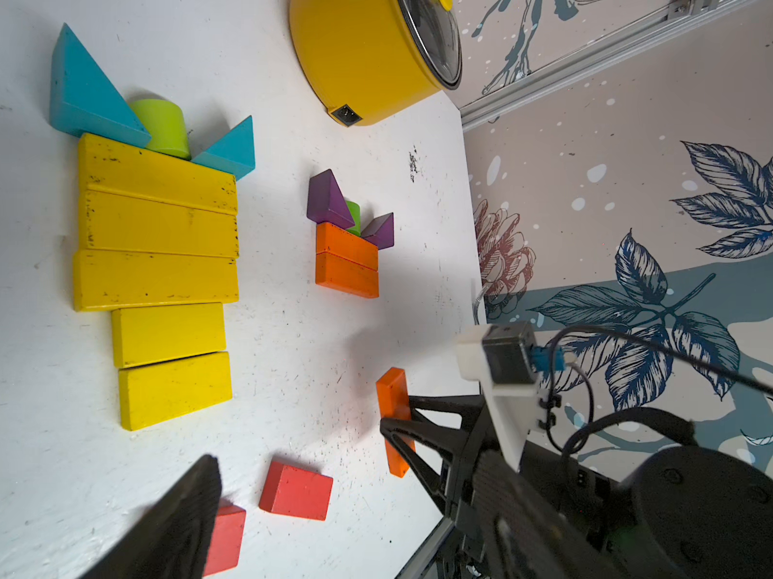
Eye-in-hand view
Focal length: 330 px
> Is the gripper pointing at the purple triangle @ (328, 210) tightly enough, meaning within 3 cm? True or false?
true
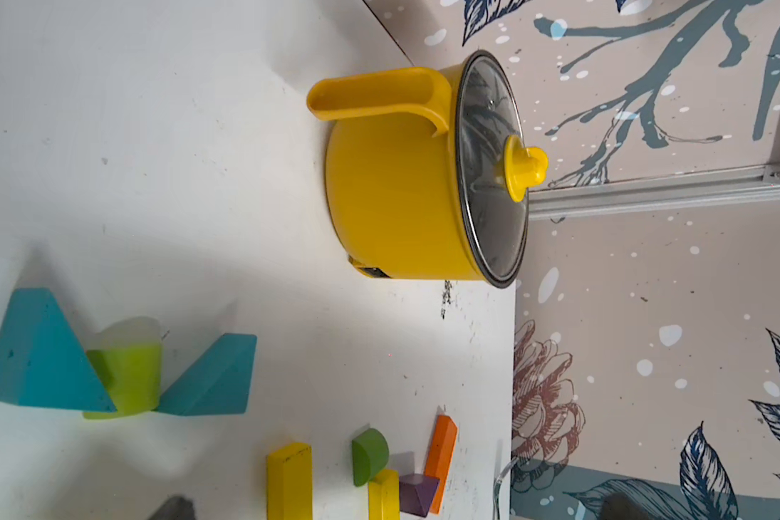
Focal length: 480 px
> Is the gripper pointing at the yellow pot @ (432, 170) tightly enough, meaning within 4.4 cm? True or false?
true
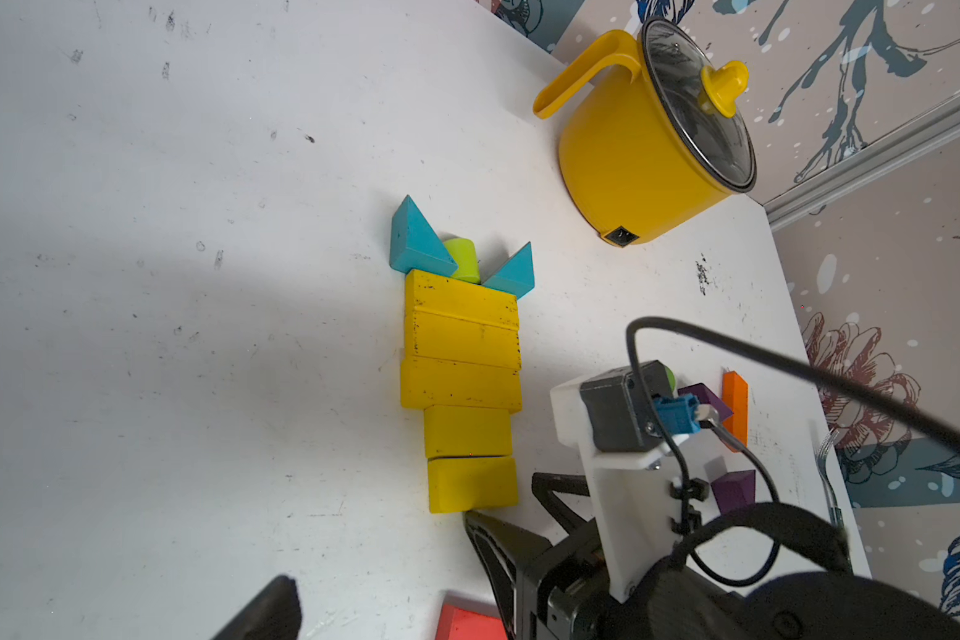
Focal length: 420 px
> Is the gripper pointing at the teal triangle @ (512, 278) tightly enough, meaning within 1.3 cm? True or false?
false
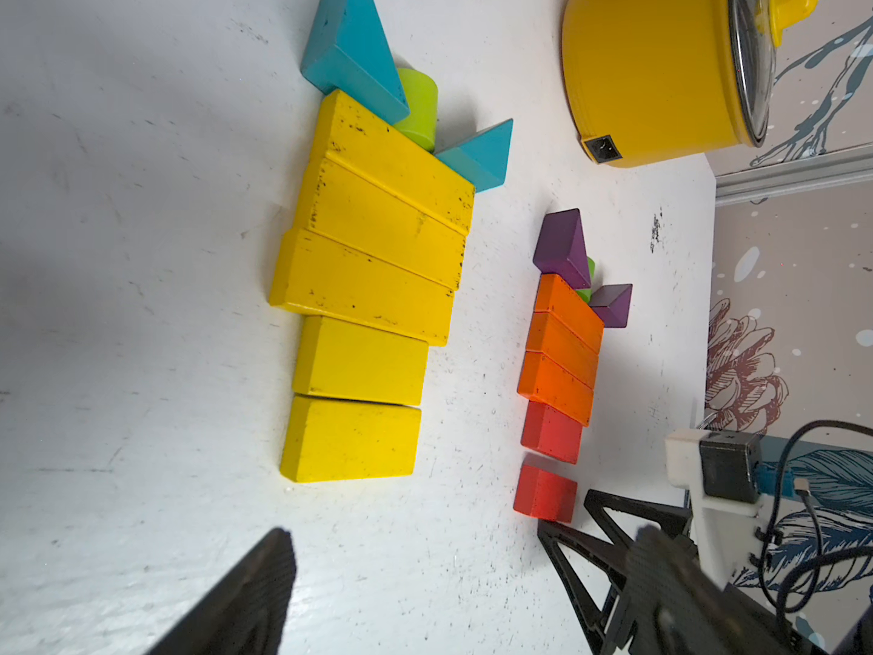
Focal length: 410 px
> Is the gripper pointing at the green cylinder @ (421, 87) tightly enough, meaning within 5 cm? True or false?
false
